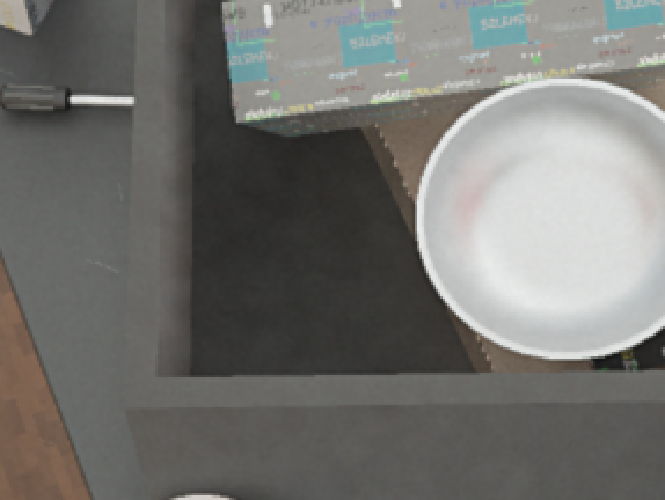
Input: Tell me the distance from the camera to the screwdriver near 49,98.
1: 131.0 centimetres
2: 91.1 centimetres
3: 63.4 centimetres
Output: 2
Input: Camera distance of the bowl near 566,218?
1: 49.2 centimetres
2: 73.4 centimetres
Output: 2
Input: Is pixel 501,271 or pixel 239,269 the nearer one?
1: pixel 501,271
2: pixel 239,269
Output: 1
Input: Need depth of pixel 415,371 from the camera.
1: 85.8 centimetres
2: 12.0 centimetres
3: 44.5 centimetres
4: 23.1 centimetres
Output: 1
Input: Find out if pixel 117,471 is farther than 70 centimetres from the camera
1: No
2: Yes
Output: 2
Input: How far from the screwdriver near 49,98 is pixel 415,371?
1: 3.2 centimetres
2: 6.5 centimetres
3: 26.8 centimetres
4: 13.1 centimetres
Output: 3
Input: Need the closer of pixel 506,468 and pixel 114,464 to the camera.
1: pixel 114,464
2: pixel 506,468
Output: 2
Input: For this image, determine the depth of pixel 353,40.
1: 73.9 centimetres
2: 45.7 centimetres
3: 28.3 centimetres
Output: 1
